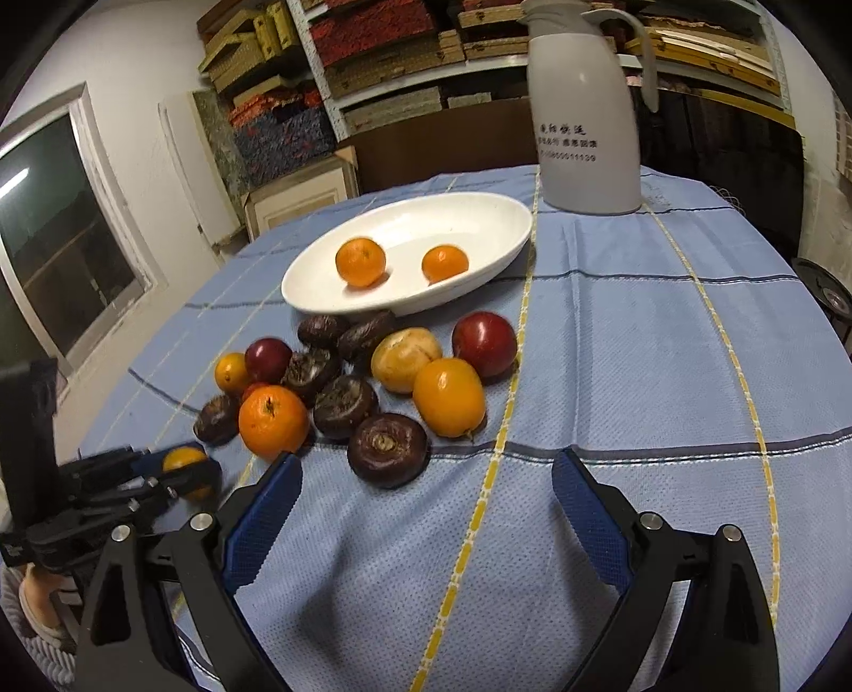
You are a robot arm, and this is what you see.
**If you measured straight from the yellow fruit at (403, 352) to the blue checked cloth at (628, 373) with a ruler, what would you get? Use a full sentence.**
The Euclidean distance from the yellow fruit at (403, 352) to the blue checked cloth at (628, 373) measures 5.2 in.

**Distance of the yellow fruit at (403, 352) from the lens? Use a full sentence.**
The distance between the lens and the yellow fruit at (403, 352) is 7.2 in.

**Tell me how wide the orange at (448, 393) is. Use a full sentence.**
To grasp the orange at (448, 393), the gripper must open about 1.3 in.

